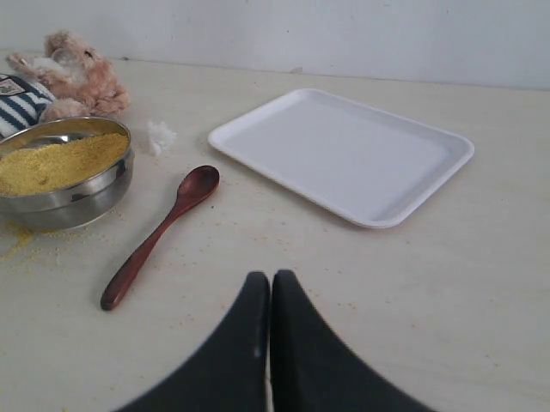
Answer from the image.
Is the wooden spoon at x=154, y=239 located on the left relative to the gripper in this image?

yes

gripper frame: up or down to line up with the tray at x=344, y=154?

down

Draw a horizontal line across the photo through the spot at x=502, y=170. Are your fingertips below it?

yes

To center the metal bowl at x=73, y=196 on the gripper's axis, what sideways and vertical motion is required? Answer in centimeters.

16.4 cm to the left; 5.9 cm down

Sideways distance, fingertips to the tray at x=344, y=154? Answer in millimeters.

85 mm to the right

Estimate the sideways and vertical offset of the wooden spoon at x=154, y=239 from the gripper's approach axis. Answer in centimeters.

10.2 cm to the left; 10.1 cm down

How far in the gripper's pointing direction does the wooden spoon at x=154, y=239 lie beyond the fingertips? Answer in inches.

approx. 9.2 in

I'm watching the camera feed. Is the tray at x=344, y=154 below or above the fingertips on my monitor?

above

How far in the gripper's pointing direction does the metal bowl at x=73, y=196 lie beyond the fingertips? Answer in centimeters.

approx. 23.2 cm

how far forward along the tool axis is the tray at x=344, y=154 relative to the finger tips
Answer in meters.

approx. 0.361 m

